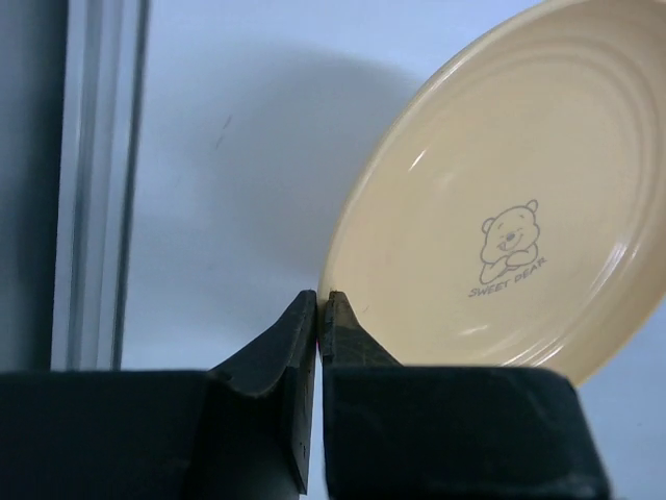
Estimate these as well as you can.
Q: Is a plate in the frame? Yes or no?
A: Yes.
